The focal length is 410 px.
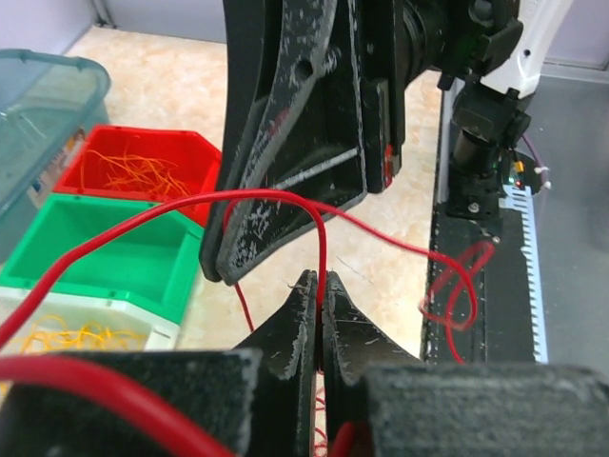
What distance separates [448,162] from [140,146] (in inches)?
16.98

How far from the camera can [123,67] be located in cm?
76.2

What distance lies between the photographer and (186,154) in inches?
22.08

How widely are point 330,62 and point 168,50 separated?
2.438 ft

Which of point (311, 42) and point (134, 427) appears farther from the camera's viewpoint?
point (311, 42)

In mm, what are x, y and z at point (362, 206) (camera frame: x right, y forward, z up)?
(80, 564, 31)

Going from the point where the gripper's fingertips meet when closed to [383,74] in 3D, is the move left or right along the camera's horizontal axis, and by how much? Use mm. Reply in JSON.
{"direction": "right", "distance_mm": 27}

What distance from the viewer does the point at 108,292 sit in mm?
409

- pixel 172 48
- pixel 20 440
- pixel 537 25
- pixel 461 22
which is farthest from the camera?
pixel 172 48

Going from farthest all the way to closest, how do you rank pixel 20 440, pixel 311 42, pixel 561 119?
pixel 561 119
pixel 311 42
pixel 20 440

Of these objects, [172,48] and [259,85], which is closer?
[259,85]

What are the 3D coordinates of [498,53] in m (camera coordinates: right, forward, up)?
(0.128, 0.264, 0.115)

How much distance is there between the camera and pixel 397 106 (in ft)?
0.580

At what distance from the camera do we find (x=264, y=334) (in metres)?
0.089

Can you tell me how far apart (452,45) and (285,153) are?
169 millimetres

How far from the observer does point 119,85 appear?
0.732m

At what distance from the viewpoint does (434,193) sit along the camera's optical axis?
1.890 ft

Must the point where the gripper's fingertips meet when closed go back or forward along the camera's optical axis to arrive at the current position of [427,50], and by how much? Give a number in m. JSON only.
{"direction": "forward", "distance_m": 0.080}

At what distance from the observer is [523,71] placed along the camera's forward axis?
430 mm

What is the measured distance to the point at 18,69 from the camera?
2.173ft

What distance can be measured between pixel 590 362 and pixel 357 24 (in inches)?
17.89

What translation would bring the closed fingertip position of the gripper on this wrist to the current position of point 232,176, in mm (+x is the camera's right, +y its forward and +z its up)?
(-32, 4, 38)

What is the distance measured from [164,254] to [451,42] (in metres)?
0.408

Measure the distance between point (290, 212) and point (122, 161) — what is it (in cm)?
46.5

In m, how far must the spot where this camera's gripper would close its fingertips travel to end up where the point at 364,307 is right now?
0.343

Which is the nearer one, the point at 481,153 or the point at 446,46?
the point at 446,46

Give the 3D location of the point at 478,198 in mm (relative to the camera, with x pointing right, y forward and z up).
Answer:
(235, 546, 40)
